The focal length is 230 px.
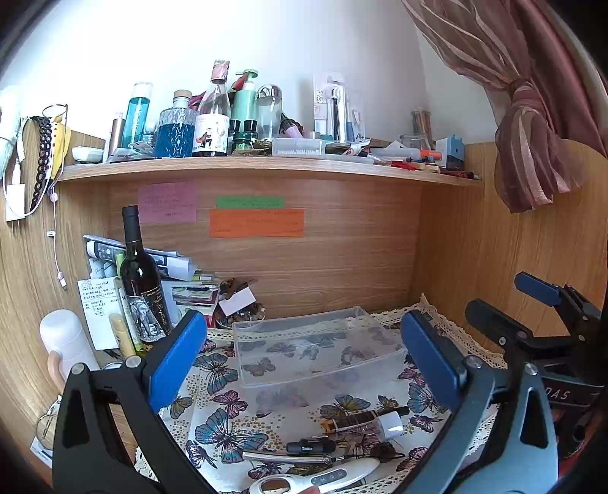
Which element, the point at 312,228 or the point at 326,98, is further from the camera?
the point at 312,228

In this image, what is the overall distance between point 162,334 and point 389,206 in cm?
56.3

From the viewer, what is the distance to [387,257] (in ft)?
1.916

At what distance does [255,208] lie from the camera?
0.487 metres

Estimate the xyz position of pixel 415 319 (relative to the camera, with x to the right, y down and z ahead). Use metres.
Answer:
(0.051, 0.034, 0.094)

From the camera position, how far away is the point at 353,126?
1.495ft

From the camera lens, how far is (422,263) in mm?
560

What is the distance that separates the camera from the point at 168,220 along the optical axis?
17.67 inches

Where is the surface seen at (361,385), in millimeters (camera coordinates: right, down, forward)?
(89, 220, 311)

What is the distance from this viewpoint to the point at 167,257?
35.1 centimetres

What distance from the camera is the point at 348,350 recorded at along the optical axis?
0.426 metres

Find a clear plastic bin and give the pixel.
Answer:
(315,344)

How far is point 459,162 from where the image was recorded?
1.286 ft

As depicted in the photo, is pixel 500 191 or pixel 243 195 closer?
pixel 500 191

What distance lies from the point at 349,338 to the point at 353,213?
0.284m

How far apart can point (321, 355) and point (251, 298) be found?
0.585ft

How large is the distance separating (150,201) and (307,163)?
375mm

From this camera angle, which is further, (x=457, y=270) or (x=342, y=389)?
(x=457, y=270)
